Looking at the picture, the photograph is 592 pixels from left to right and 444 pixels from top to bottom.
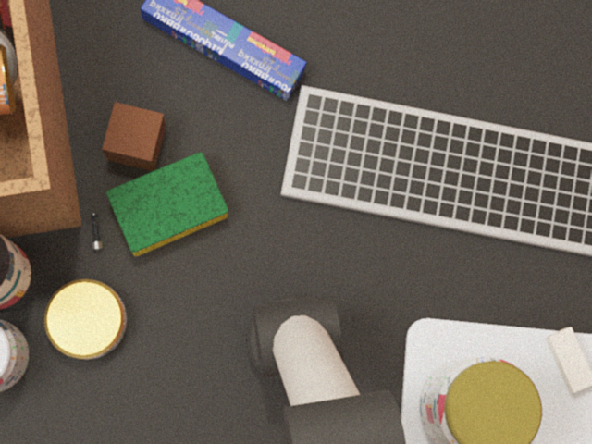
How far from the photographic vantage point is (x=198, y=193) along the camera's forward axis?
1.109 m

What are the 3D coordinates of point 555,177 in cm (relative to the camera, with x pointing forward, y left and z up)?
(116.6, -30.0, 5.2)

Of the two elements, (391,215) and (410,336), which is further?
(391,215)

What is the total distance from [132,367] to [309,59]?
16.05 inches

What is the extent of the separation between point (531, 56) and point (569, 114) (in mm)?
82

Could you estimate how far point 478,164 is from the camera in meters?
1.165

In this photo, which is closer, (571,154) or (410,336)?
(410,336)

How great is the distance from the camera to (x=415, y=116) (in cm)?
116.5

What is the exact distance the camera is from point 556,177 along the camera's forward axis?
45.93 inches

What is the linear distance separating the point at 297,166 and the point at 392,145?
11.2 cm

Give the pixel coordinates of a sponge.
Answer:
[167, 203]

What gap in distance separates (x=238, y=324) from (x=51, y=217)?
237 mm

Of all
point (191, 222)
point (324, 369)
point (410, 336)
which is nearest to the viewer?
point (324, 369)

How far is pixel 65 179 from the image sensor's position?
104.3 cm

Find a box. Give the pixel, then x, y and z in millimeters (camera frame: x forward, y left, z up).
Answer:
(227, 43), at (1144, 78, 203)

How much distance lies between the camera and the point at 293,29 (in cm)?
118.8

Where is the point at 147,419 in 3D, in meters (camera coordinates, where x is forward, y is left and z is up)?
(1.104, 0.162, -0.216)

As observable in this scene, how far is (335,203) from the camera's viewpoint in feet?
3.759

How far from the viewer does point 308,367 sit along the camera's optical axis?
851 mm
